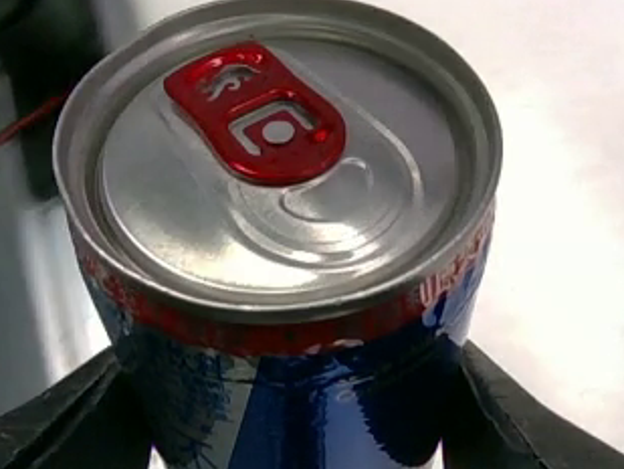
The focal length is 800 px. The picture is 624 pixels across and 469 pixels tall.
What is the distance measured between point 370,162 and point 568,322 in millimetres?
310

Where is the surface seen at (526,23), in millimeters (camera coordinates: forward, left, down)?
(438, -118, -116)

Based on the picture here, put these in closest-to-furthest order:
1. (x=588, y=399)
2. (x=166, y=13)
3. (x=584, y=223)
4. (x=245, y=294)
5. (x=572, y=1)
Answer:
1. (x=245, y=294)
2. (x=588, y=399)
3. (x=584, y=223)
4. (x=572, y=1)
5. (x=166, y=13)

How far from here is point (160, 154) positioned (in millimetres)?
91

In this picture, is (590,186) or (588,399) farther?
(590,186)

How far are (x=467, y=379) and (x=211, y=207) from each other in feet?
0.167

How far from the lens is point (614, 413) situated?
1.159 feet

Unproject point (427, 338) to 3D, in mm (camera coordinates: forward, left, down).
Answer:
(94, -14, 12)

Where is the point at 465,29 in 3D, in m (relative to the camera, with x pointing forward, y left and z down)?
(0.446, -0.086, -0.115)

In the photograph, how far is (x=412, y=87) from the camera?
0.322 feet

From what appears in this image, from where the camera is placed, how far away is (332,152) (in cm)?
8.9

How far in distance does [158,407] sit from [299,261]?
38 millimetres

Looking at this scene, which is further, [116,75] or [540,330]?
[540,330]

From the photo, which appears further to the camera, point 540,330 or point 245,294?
point 540,330

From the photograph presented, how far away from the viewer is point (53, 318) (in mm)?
437

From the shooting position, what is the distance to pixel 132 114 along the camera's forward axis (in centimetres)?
9.5

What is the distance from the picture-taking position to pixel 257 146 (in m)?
0.090

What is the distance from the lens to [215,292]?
8.1cm

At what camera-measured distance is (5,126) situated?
48.5cm

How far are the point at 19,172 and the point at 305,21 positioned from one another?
411 mm

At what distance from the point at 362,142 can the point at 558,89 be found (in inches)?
14.02

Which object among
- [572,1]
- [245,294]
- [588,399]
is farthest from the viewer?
[572,1]

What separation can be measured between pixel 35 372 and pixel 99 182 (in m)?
0.369
